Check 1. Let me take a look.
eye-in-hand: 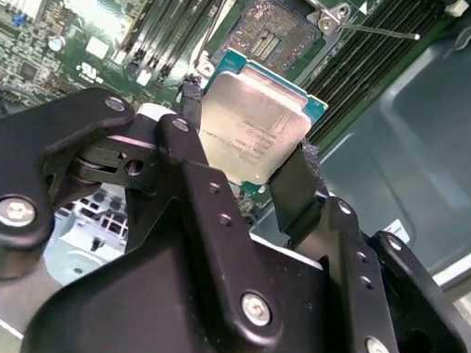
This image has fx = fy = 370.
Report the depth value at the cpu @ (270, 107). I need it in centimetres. 13.8
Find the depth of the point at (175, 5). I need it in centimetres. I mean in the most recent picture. 22.8
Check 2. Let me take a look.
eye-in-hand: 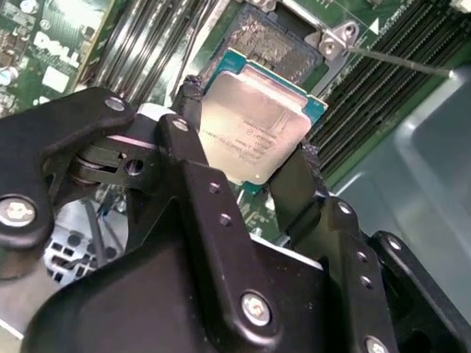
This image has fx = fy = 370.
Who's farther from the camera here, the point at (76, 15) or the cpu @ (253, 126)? point at (76, 15)
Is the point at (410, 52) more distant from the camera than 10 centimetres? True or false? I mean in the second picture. true
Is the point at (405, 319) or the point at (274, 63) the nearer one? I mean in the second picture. point at (405, 319)
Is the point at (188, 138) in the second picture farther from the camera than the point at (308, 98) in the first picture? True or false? false
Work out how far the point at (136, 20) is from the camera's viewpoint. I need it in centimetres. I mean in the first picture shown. 23.3
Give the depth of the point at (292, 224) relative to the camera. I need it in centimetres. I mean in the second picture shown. 13.4
